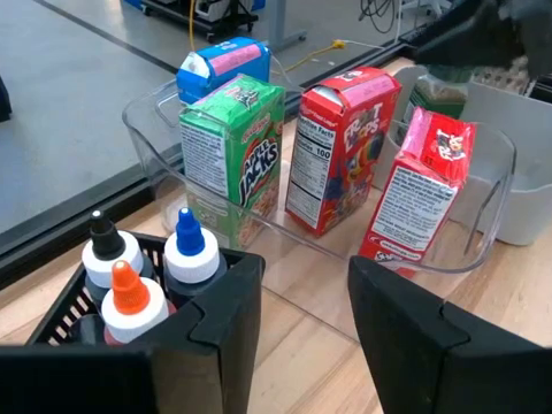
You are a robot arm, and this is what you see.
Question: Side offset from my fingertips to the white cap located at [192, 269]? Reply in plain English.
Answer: 2.0 inches to the left, more or less.

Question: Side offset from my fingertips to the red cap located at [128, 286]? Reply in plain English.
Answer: 2.8 inches to the left, more or less.

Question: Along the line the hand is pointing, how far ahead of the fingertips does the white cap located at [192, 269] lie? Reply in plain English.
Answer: That'd be 2.7 inches.

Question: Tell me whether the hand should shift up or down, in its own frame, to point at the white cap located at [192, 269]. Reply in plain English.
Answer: For pointing at the white cap located at [192, 269], the required vertical shift in the tool frame is down.

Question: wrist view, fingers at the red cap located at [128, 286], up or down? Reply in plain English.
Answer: Go down to aim at the red cap located at [128, 286].

